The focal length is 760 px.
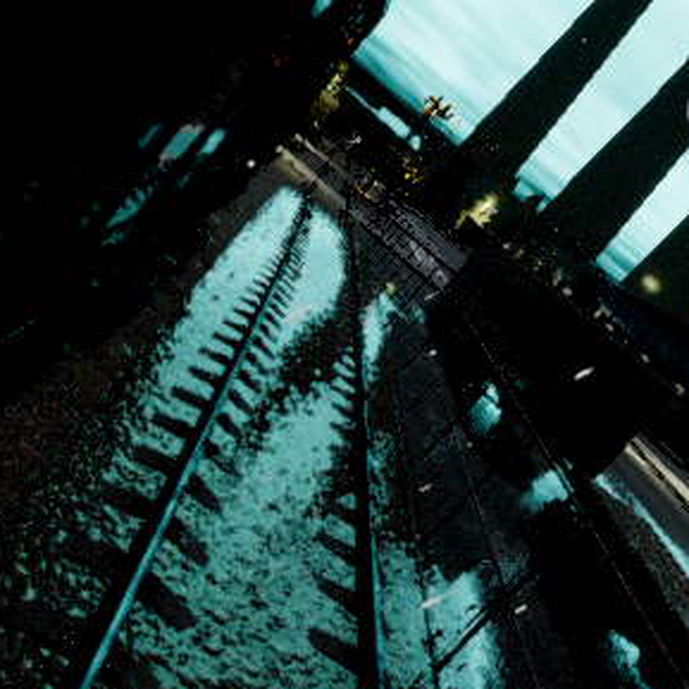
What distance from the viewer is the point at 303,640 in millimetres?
6194

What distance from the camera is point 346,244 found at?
2683 centimetres

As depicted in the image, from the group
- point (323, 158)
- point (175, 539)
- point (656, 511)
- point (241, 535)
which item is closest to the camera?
point (175, 539)

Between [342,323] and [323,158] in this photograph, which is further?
[323,158]

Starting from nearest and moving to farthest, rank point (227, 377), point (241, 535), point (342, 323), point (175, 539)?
point (175, 539) < point (241, 535) < point (227, 377) < point (342, 323)

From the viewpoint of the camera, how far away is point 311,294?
54.2 ft

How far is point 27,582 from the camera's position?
4.78 meters

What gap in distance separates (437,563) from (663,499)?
28.7m

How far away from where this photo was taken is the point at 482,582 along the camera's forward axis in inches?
420

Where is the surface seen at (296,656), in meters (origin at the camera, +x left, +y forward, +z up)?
(0.36, 5.95, -2.37)

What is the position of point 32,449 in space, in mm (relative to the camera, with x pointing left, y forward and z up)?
(2349, 5872, -782)

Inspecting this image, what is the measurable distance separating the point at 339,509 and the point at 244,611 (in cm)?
269

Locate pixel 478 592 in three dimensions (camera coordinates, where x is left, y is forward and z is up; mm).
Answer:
(-1763, 10175, -3250)

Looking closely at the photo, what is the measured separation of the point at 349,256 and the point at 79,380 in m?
18.2

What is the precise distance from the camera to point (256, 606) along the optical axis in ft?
20.1

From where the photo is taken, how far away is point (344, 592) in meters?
7.12

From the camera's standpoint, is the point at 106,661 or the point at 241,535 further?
the point at 241,535

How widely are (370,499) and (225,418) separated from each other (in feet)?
6.39

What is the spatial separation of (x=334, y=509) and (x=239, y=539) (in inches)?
77.2

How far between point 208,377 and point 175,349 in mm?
655

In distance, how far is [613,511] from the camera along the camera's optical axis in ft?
44.5

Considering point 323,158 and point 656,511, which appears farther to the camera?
point 323,158

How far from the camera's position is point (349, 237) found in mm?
28630
